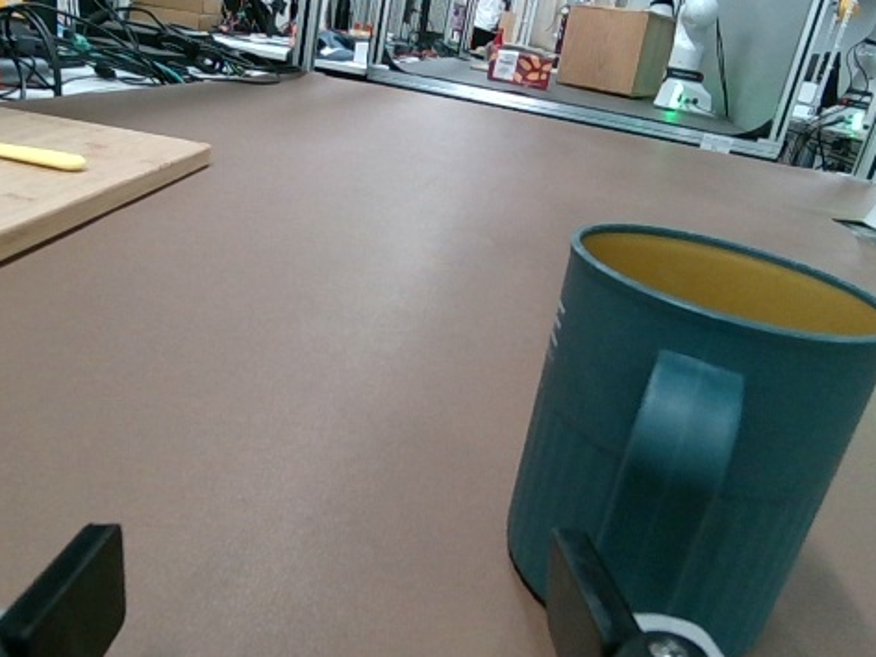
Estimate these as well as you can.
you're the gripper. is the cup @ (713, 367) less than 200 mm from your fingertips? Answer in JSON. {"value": true}
